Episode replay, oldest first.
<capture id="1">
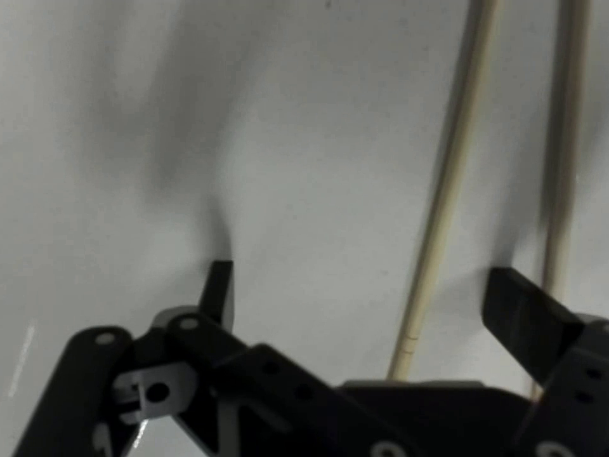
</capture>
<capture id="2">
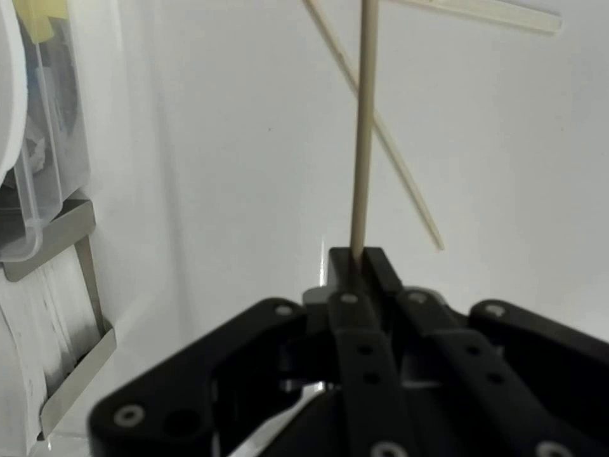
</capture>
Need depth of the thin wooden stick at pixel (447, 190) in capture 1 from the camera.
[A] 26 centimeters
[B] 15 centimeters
B
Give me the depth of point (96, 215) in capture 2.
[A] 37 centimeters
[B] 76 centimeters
A
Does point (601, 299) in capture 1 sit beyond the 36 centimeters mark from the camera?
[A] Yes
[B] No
B
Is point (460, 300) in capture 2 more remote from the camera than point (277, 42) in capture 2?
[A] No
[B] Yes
B
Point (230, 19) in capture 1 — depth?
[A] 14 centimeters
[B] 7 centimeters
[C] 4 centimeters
A
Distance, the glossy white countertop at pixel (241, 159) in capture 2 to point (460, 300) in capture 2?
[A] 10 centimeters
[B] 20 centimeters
B
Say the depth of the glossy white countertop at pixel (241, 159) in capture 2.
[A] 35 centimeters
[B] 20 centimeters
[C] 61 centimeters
A
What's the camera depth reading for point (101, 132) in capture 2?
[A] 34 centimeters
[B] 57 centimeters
A
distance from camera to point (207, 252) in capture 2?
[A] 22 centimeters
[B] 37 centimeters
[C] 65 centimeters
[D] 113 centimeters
B
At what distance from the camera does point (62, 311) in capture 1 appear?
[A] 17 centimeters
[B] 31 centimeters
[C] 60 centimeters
A
